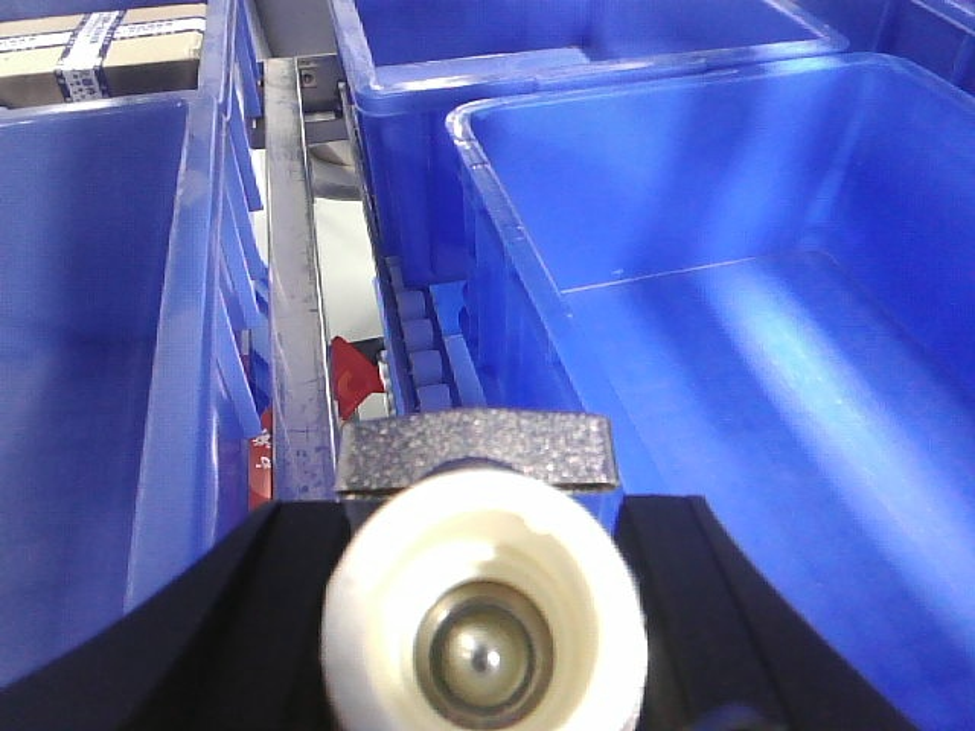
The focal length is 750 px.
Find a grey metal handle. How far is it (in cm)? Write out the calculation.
Location: (476, 454)
Edge pixels: (339, 457), (613, 447)
Size in the image = √((613 − 339)² + (457 − 447)²) = 274 px
Physical size ≈ 3.8 cm
Depth = focal length × physical size ÷ size in the image = 750 × 3.8 ÷ 274 = 10.4 cm
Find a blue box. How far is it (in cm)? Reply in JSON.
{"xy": [732, 351], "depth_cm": 52.6}
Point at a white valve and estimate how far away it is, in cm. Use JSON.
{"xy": [485, 533], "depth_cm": 9.1}
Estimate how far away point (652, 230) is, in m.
0.566
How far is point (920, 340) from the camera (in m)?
0.524
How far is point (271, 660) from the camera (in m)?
0.080
